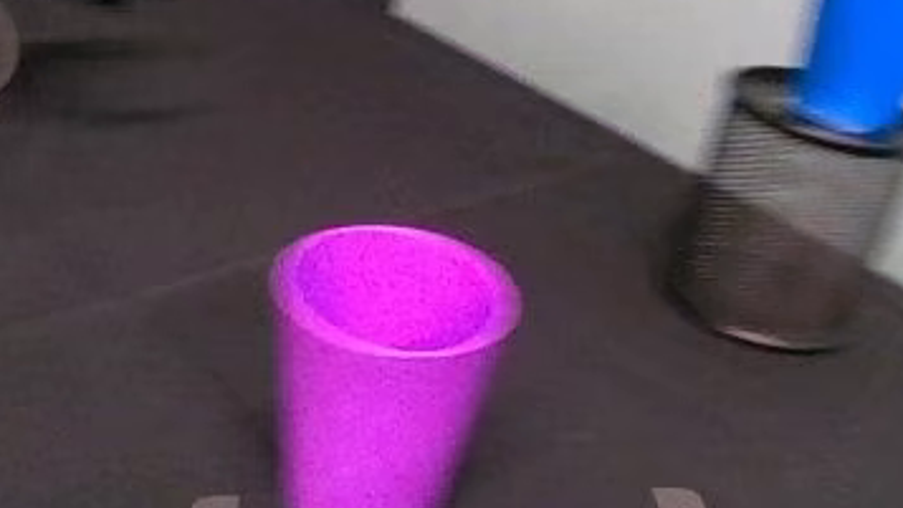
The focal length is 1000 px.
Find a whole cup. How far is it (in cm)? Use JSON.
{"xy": [388, 382], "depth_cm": 25.0}
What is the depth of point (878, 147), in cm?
37.6
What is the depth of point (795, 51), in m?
0.791
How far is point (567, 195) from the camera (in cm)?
52.2
